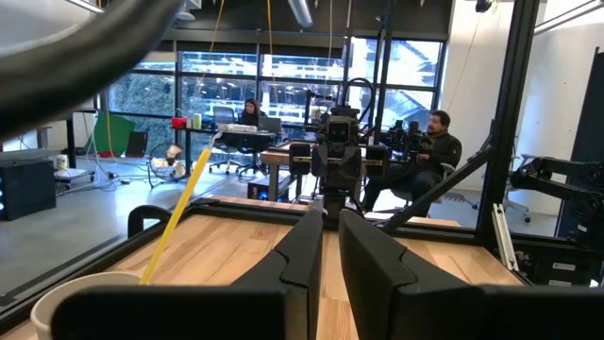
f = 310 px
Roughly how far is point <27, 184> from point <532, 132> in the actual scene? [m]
5.42
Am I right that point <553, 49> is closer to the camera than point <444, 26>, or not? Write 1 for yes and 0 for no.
1
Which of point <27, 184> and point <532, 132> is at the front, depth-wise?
point <27, 184>
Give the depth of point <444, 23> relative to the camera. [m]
4.23
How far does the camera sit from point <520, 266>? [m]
0.72
